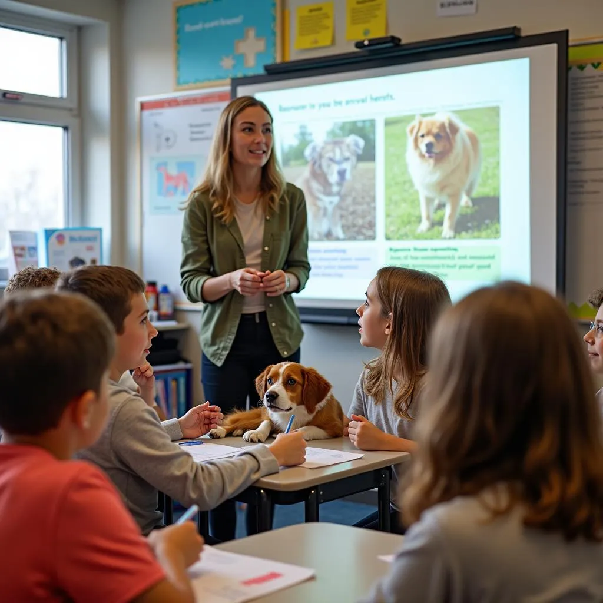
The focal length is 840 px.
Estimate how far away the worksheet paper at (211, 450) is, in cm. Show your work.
Edges: (178, 443), (240, 452)
True size: about 16.1 cm
Apparent size = sqrt((240 - 178)^2 + (452 - 443)^2) = 63 px
Distance = focal length * true size / apparent size = 840 * 16.1 / 63 = 214.7 cm
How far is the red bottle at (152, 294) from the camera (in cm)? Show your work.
Edges: (151, 281), (151, 310)
True size: about 17.1 cm
Apparent size = 310 - 281 = 29 px
Distance = focal length * true size / apparent size = 840 * 17.1 / 29 = 495.3 cm
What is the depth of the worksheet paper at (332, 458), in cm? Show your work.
Edges: (305, 448), (363, 456)
True size: about 14.8 cm
Apparent size = sqrt((363 - 305)^2 + (456 - 448)^2) = 59 px
Distance = focal length * true size / apparent size = 840 * 14.8 / 59 = 210.7 cm
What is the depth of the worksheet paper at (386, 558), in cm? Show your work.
Edges: (377, 558), (394, 557)
True size: about 2.8 cm
Apparent size = sqrt((394 - 377)^2 + (558 - 557)^2) = 17 px
Distance = focal length * true size / apparent size = 840 * 2.8 / 17 = 138.4 cm
